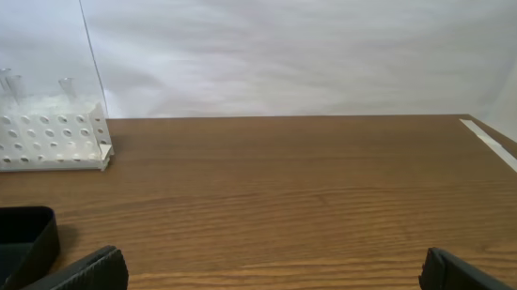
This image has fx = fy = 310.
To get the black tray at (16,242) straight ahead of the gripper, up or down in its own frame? down
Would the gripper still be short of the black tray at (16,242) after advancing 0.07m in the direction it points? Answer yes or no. yes
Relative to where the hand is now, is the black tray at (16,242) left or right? left
